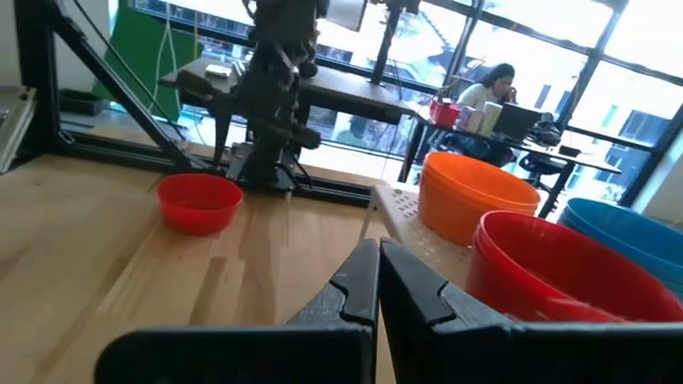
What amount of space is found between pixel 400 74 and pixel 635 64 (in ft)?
8.194

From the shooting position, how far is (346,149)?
356.2 cm

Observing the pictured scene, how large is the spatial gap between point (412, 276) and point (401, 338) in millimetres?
14

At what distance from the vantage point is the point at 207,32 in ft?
10.121

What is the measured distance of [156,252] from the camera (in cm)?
43.6

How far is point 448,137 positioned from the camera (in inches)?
112.10

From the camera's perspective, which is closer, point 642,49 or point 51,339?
point 51,339

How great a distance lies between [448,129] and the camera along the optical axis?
92.21 inches

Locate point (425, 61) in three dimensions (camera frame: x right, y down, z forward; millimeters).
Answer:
(763, -1299, 3398)

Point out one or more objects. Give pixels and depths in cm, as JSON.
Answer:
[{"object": "person", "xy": [493, 86], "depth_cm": 264.4}]

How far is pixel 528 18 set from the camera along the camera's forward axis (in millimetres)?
3329

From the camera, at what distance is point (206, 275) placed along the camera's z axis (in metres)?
0.422

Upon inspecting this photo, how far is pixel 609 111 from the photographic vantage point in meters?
3.768

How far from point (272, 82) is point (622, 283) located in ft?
1.250

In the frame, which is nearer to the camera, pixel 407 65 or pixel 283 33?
pixel 283 33

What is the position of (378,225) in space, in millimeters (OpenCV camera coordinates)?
(58, 61, 657)

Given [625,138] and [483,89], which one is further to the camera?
[625,138]

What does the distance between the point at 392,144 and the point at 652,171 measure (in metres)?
3.272
